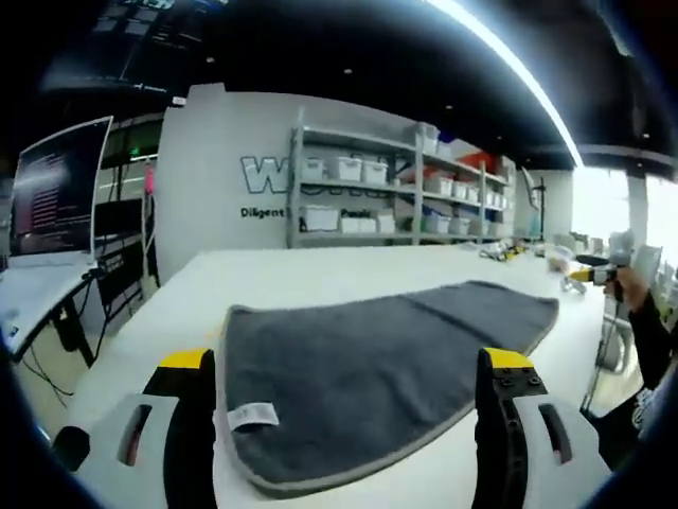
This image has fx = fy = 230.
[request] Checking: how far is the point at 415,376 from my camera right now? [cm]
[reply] 23 centimeters
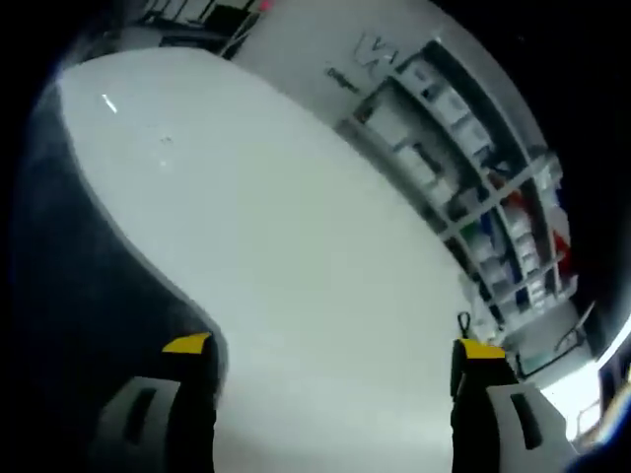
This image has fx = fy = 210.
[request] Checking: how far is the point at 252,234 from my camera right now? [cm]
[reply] 22 centimeters
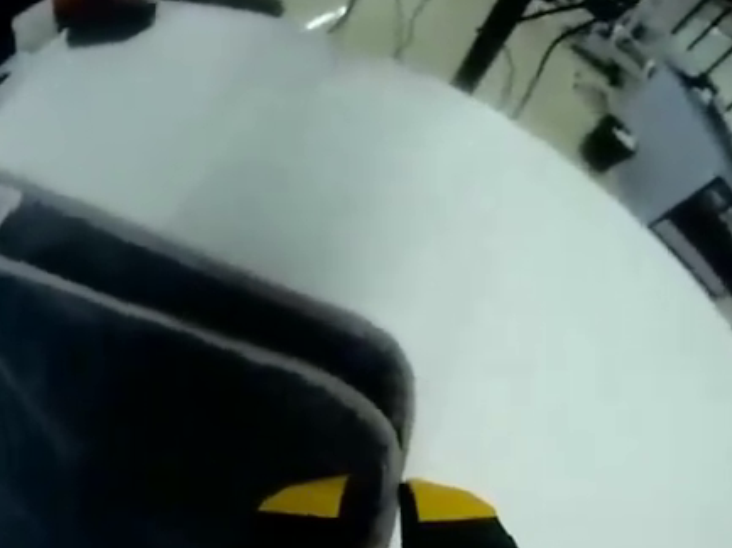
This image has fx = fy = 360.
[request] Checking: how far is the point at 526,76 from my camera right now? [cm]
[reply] 182 centimeters
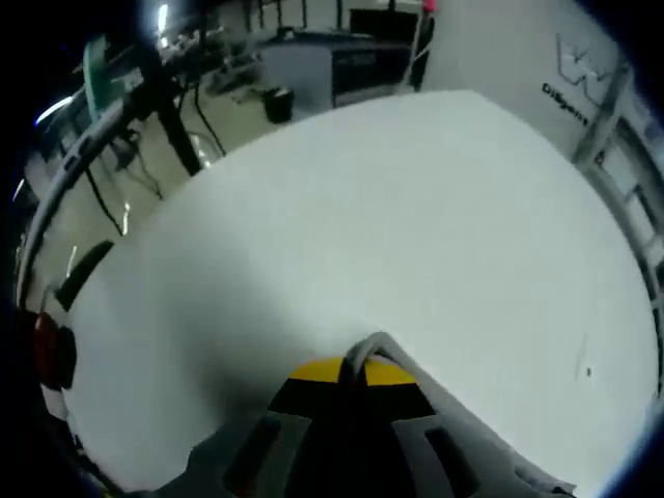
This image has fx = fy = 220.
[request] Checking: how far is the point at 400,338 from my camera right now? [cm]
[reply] 13 centimeters
